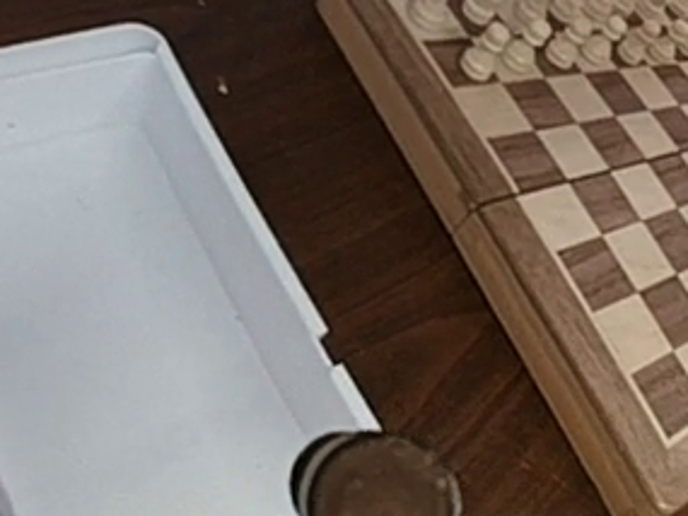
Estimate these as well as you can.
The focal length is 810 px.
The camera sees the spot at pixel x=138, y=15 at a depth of 34.3 cm.
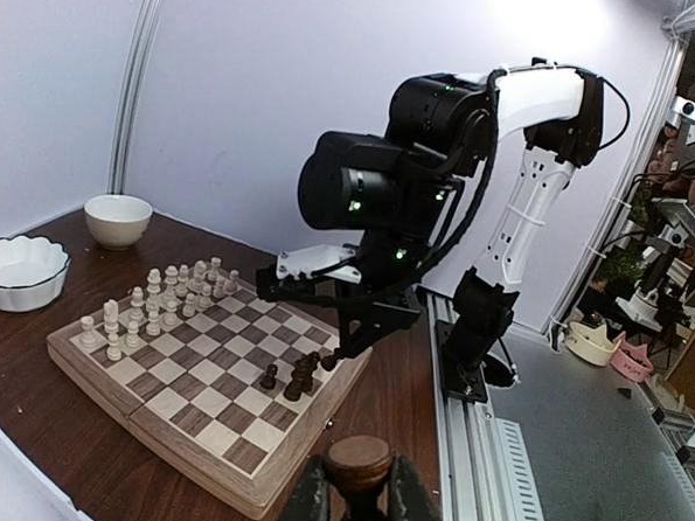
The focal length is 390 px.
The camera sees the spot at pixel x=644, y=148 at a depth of 59.5 cm.
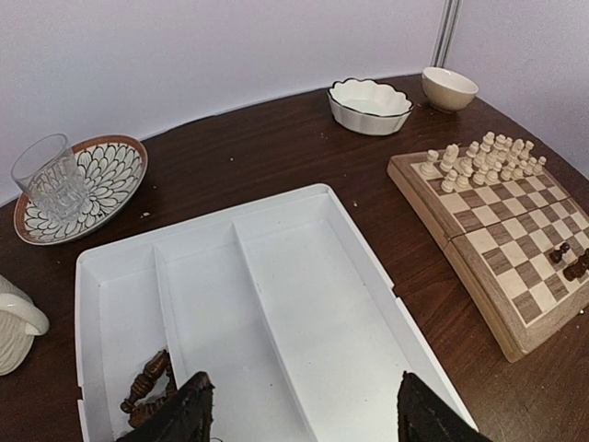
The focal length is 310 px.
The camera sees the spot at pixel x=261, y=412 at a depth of 21.0 cm.
